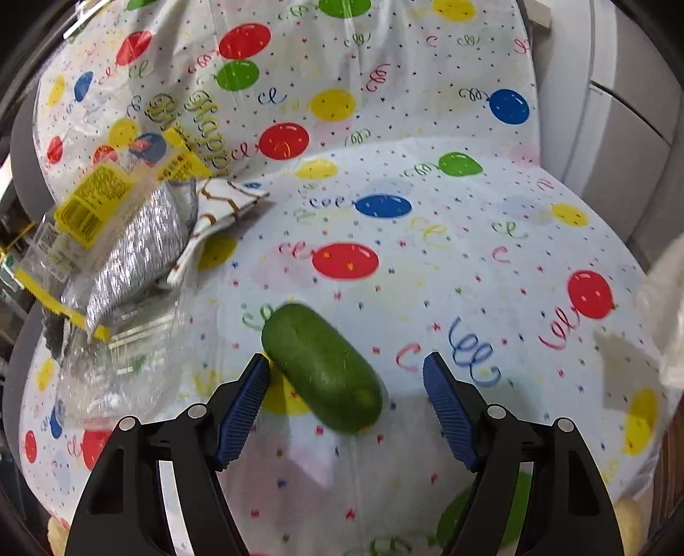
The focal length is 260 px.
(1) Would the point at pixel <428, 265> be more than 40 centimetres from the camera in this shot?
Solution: No
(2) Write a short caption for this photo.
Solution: Green vegetable between gripper fingers
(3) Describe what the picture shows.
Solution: A two-fingered gripper is over a green, cucumber-like vegetable on a white cloth printed with colourful balloons, with a pile of plastic and foil packaging to the left.
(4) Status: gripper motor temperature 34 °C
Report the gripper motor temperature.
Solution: The gripper motor temperature is 34 °C.
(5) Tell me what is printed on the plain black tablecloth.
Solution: The cloth is white rather than plain black, and it is printed with colourful balloons, squiggles and dots.
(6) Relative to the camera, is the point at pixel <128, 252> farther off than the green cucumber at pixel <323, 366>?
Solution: Yes
